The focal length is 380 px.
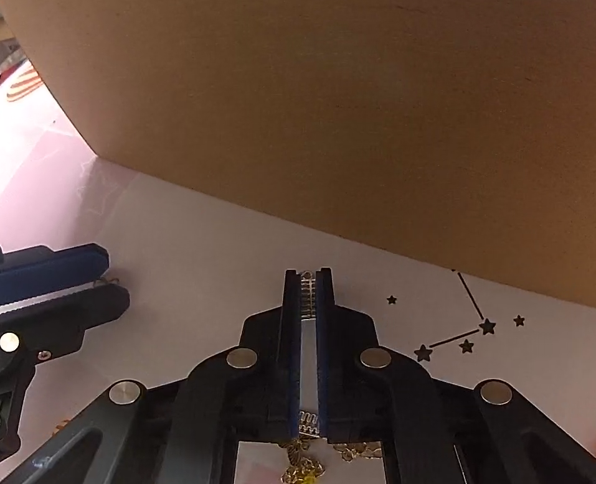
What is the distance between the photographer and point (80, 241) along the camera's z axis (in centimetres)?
16.4

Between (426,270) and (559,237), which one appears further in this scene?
(426,270)

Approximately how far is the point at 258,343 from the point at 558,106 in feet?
0.28

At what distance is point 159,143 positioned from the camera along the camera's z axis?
13.7 centimetres

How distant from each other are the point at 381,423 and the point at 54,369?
0.14m

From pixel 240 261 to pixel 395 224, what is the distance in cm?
6.1

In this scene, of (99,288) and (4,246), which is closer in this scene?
(99,288)

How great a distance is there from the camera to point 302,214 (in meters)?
0.14

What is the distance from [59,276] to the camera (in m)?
0.13

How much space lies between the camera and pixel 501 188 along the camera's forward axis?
0.277ft

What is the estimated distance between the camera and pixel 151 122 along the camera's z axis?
12.5 cm

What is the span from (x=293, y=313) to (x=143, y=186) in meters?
0.11

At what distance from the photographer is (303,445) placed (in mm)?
116

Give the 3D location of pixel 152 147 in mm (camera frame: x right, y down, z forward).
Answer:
(-60, -37, 144)

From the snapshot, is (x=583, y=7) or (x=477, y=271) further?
(x=477, y=271)

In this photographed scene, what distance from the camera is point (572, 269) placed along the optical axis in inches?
4.01

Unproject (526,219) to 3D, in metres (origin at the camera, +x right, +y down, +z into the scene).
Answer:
(0.062, -0.004, 0.091)

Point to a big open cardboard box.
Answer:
(428, 124)
